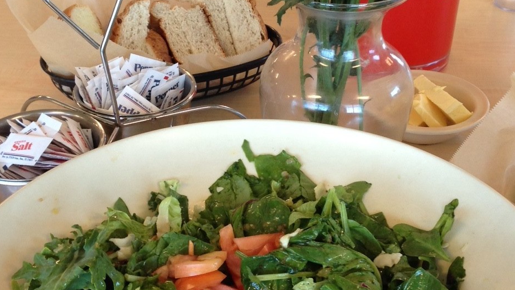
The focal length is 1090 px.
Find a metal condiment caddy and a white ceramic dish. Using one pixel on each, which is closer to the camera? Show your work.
Metal condiment caddy: pixel (116, 115), depth ≈ 92.5 cm
White ceramic dish: pixel (462, 96), depth ≈ 104.3 cm
Depths: 92.5 < 104.3
Closer: metal condiment caddy
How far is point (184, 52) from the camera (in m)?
1.108
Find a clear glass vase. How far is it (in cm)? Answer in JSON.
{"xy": [339, 72], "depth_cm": 86.1}
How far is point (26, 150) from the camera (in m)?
0.886
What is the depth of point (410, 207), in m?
0.831
